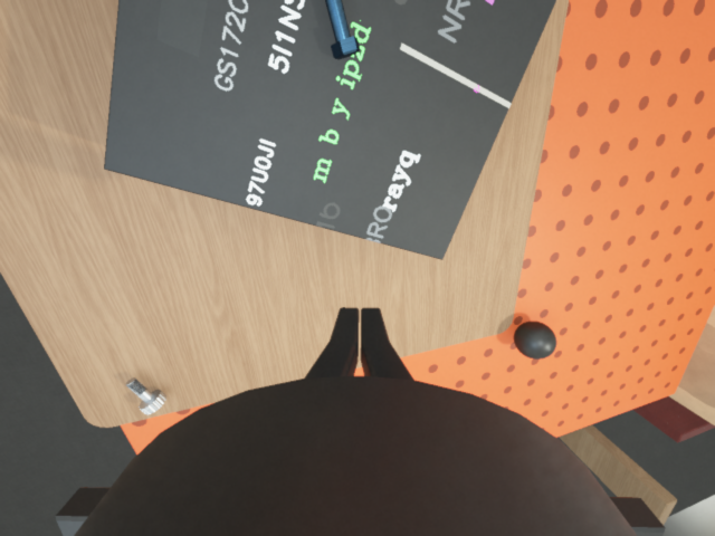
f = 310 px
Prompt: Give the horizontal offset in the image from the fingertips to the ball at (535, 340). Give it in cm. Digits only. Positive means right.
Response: 18.9

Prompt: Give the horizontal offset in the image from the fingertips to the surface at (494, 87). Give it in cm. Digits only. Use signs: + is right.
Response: 8.1

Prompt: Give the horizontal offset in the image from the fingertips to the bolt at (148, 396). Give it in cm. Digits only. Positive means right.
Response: -17.8

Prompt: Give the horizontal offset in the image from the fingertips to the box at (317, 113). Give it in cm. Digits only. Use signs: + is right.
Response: -2.3

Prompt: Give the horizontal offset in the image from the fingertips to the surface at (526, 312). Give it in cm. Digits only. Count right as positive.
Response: 19.5

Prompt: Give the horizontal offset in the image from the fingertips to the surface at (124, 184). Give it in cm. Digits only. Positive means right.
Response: -16.0

